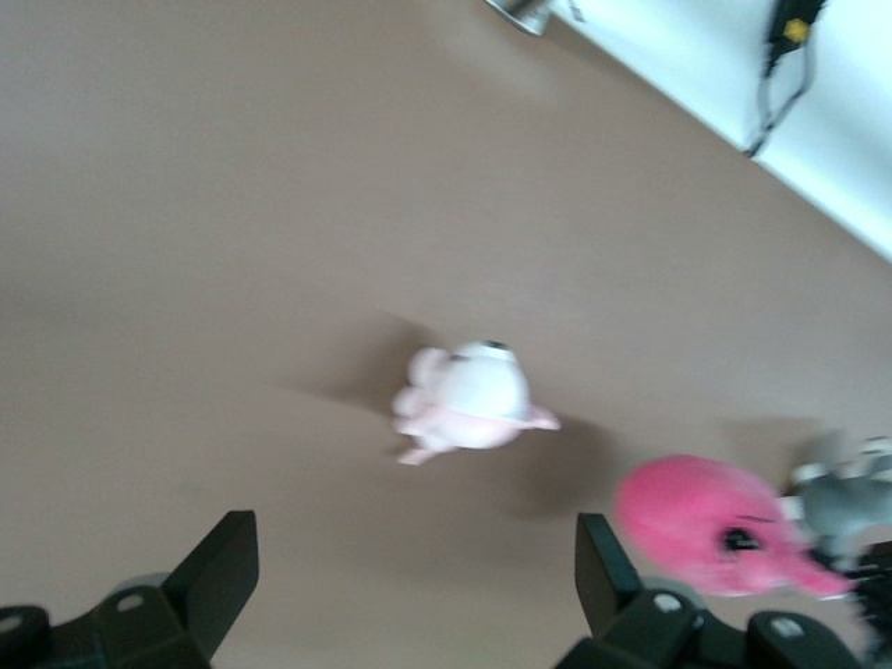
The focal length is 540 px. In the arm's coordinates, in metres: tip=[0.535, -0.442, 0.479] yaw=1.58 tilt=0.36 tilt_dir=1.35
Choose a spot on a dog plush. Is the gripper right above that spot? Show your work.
Dog plush: at (466, 396)
Spot straight below the gripper: (292, 331)
Gap right in the image: about 0.148 m
Gap up in the image: about -0.053 m
Image right, in the arm's axes = (cos(yaw), sin(yaw)) = (cos(1.58), sin(1.58)) = (-0.009, 1.000)
Image up, in the arm's axes = (-sin(yaw), cos(yaw)) = (-1.000, -0.009)
Move = gap right * image right + gap up * image up = 0.148 * (-0.009, 1.000) + (-0.053) * (-1.000, -0.009) = (0.052, 0.148) m
Goal = tip + move = (0.535, -0.442) + (0.052, 0.148) = (0.587, -0.294) m
Distance to move = sqrt(0.052^2 + 0.148^2) = 0.157 m
Lined up (within 0.02 m)? 0.157 >= 0.02, so no
